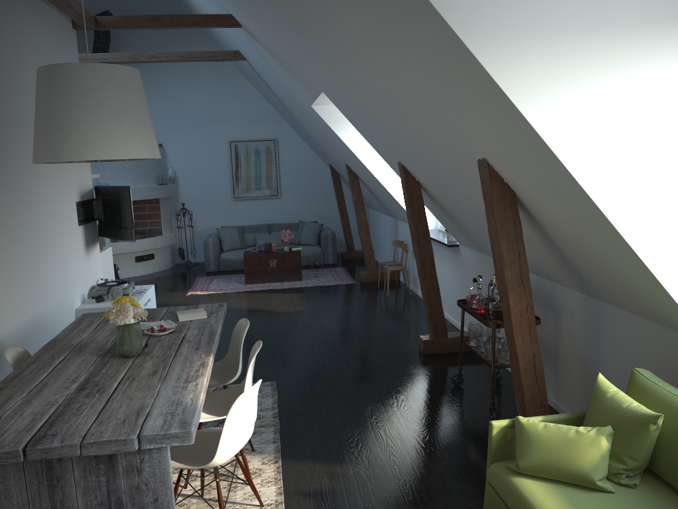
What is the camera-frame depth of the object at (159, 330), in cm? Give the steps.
Edge pixels: (144, 332), (174, 328)
Real size across the view: about 21.3 cm
Size in the image = sqrt((174 - 144)^2 + (332 - 328)^2) = 30 px
Focal length: about 590 px
Distance = focal length * real size / size in the image = 590 * 21.3 / 30 = 418.9 cm
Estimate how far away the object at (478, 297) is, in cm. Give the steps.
Edge pixels: (477, 275), (479, 313)
Real size across the view: about 28.8 cm
Size in the image = sqrt((479 - 477)^2 + (313 - 275)^2) = 38 px
Distance = focal length * real size / size in the image = 590 * 28.8 / 38 = 447.2 cm
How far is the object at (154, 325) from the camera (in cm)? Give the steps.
Edge pixels: (140, 325), (163, 323)
Real size across the view: about 16.1 cm
Size in the image = sqrt((163 - 140)^2 + (325 - 323)^2) = 23 px
Distance = focal length * real size / size in the image = 590 * 16.1 / 23 = 413.0 cm
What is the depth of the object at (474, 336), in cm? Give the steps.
Edge pixels: (473, 322), (474, 347)
Real size across the view: about 19.6 cm
Size in the image = sqrt((474 - 473)^2 + (347 - 322)^2) = 25 px
Distance = focal length * real size / size in the image = 590 * 19.6 / 25 = 462.6 cm
